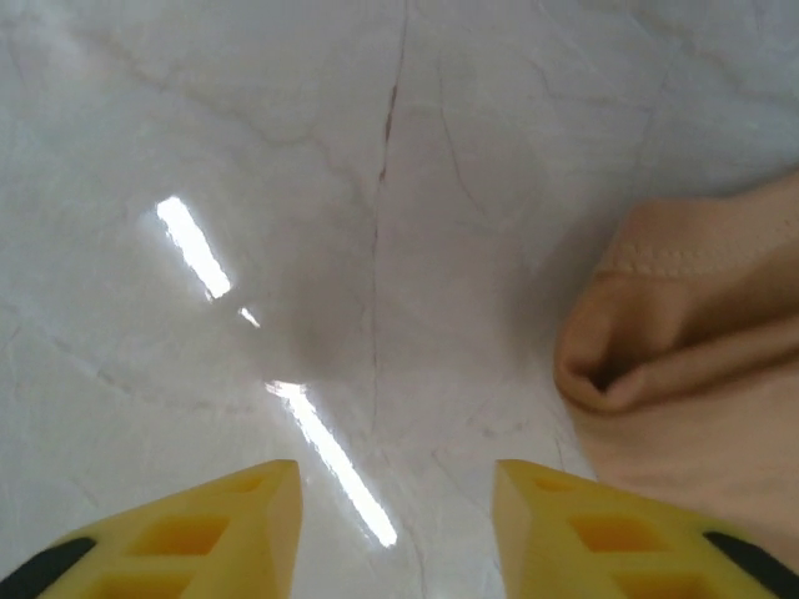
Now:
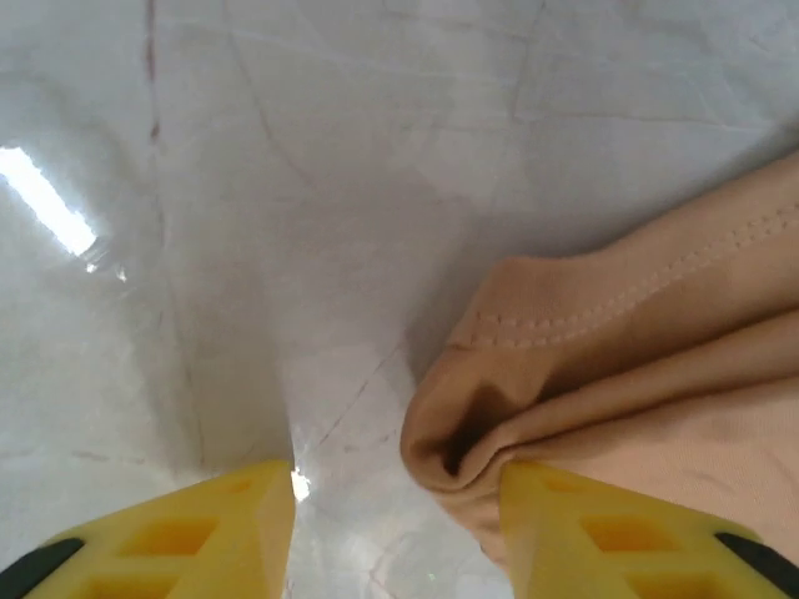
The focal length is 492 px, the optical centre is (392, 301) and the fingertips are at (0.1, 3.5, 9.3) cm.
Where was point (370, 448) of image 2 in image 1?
[505, 434]
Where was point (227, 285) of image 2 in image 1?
[414, 286]
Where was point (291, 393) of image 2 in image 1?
[448, 380]
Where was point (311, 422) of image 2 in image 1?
[460, 406]
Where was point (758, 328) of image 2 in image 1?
out of view
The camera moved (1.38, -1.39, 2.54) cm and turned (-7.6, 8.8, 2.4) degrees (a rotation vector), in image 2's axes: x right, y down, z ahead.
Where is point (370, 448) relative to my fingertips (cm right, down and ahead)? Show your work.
Same point in image 1: (505, 434)
Lens distortion: small
With the camera's turn undone = (505, 434) rotated by (7.6, -8.8, -2.4) degrees = (429, 361)
Shift in y = 361 - 448 = -87 px
Pixels from centre = 361 - 301 = 60 px
Depth = (focal length · move down - pixels from centre · move ahead) / shift = (492 · (-1.39) - 60 · 2.54) / (-87) = (-683.88 - 152.4) / (-87) = -836.28 / (-87) = 9.6 cm
Right of the camera = (x - centre x) · depth / focal length = (370 - 392) · 9.6 / 492 = -0.4 cm
Down from the camera = (y - centre y) · depth / focal length = (448 - 301) · 9.6 / 492 = 2.9 cm
From the fingertips = (right, down, depth) - fingertips = (-0.4, 2.9, 9.6) - (0.1, 3.5, 9.3) = (-0.5, -0.6, 0.3) cm
Between the fingers? maybe
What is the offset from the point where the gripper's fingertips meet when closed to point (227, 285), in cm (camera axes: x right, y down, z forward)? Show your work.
Same point in image 1: (414, 286)
Lens distortion: small
With the camera's turn undone = (414, 286) rotated by (7.6, -8.8, -2.4) degrees = (336, 220)
Shift in x = 336 - 227 = 109 px
Pixels from centre = 336 - 392 = -56 px
Depth = (focal length · move right - pixels from centre · move ahead) / shift = (492 · 1.38 - (-56) · 2.54) / 109 = (678.96 - (-142.24)) / 109 = 821.2 / 109 = 7.5 cm
Right of the camera = (x - centre x) · depth / focal length = (227 - 392) · 7.5 / 492 = -2.5 cm
Down from the camera = (y - centre y) · depth / focal length = (285 - 301) · 7.5 / 492 = -0.2 cm
From the fingertips = (right, down, depth) - fingertips = (-2.5, -0.2, 7.5) - (0.1, 3.5, 9.3) = (-2.6, -3.7, -1.8) cm
Between the fingers? no
